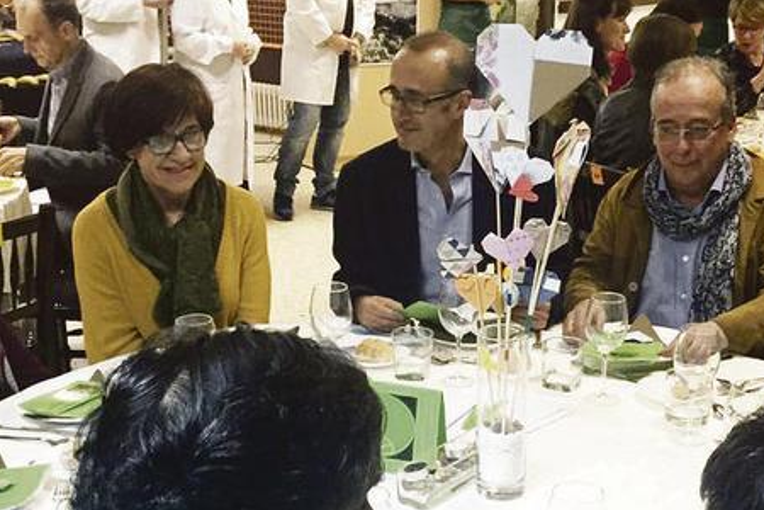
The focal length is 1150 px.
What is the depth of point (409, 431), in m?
2.090
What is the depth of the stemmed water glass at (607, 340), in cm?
260.2
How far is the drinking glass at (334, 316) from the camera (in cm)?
267.0
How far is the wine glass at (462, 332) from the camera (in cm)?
261.7
